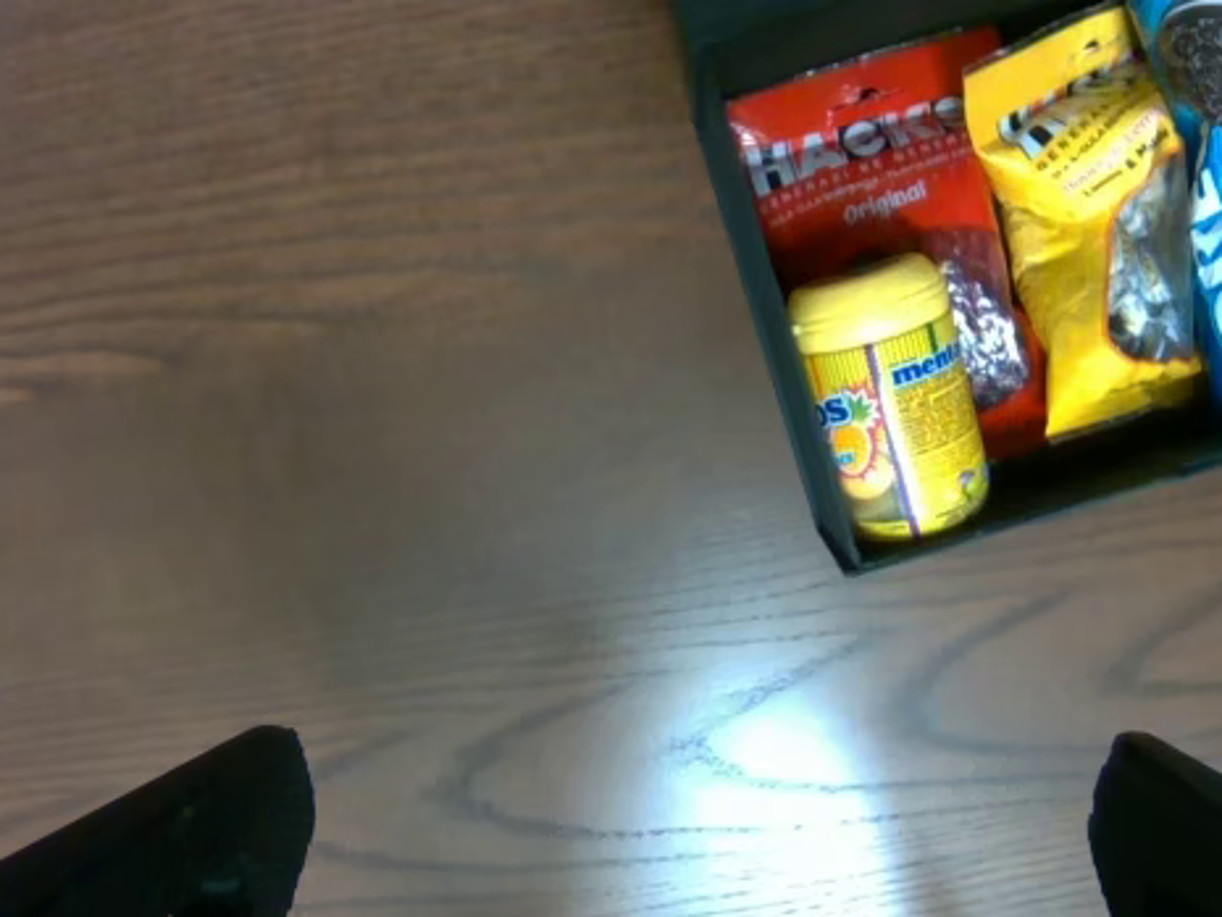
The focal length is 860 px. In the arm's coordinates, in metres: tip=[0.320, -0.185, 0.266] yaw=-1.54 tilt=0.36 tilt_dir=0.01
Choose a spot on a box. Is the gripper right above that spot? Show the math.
Box: at (755, 43)
Where the gripper would land: (689, 487)
Offset right in the image ≈ 0.021 m
Offset up in the image ≈ 0.156 m
Image right, in the arm's axes = (cos(yaw), sin(yaw)) = (cos(-1.54), sin(-1.54)) = (0.031, -1.000)
Image up, in the arm's axes = (-sin(yaw), cos(yaw)) = (1.000, 0.031)
Move = offset right × image right + offset up × image up = 0.021 × (0.031, -1.000) + 0.156 × (1.000, 0.031) = (0.157, -0.016) m
Goal = tip + move = (0.320, -0.185) + (0.157, -0.016) = (0.477, -0.201) m
Distance to move = √(0.157² + (-0.016)²) = 0.158 m
Lined up (within 0.02 m)? 0.158 ≥ 0.02, so no
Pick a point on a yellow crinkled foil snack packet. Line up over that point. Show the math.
Yellow crinkled foil snack packet: at (1070, 122)
Where the gripper would land: (689, 487)
Offset right in the image ≈ 0.135 m
Offset up in the image ≈ 0.138 m
Image right, in the arm's axes = (cos(yaw), sin(yaw)) = (cos(-1.54), sin(-1.54)) = (0.031, -1.000)
Image up, in the arm's axes = (-sin(yaw), cos(yaw)) = (1.000, 0.031)
Move = offset right × image right + offset up × image up = 0.135 × (0.031, -1.000) + 0.138 × (1.000, 0.031) = (0.142, -0.131) m
Goal = tip + move = (0.320, -0.185) + (0.142, -0.131) = (0.462, -0.316) m
Distance to move = √(0.142² + (-0.131)²) = 0.193 m
Lined up before the move (within 0.02 m)? 0.193 ≥ 0.02, so no
